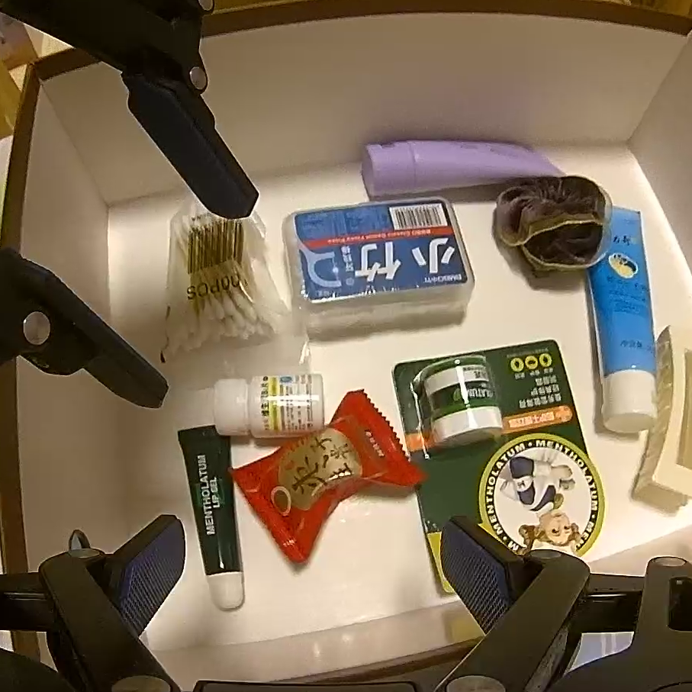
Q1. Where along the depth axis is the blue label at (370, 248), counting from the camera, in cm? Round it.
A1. Around 26 cm.

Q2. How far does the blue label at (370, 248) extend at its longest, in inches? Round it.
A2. I'd put the blue label at (370, 248) at 3 in.

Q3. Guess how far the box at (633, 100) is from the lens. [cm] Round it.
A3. 27 cm, roughly.

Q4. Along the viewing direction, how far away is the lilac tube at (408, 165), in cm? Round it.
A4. Close to 28 cm.

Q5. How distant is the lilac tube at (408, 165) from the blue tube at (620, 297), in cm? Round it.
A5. Estimated: 13 cm.

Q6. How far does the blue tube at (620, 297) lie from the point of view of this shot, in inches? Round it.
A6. Somewhere near 10 in.

